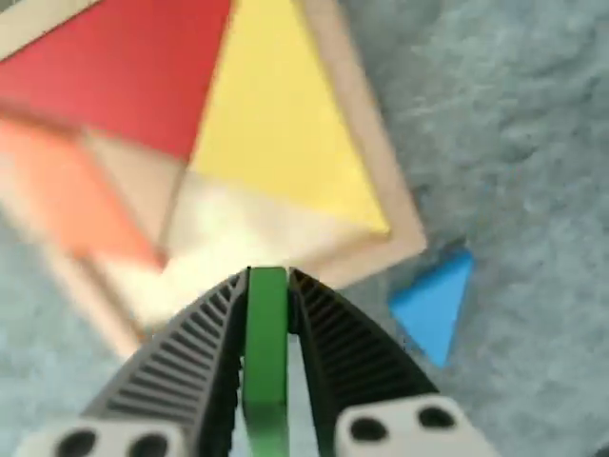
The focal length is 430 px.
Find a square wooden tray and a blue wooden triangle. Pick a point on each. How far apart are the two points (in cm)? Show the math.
Square wooden tray: pixel (403, 229), depth ≈ 15.1 cm
Blue wooden triangle: pixel (433, 300), depth ≈ 16.1 cm
Difference across the image ≈ 2.9 cm
Depth difference = 16.1 − 15.1 = 1.0 cm
Total distance = √(difference across the image² + depth difference²) = √(2.9² + 1.0²) = 3.1 cm
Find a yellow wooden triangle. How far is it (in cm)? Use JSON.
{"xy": [281, 133], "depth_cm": 13.8}
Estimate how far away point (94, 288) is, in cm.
16.1
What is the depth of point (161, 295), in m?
0.17
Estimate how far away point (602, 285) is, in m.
0.17
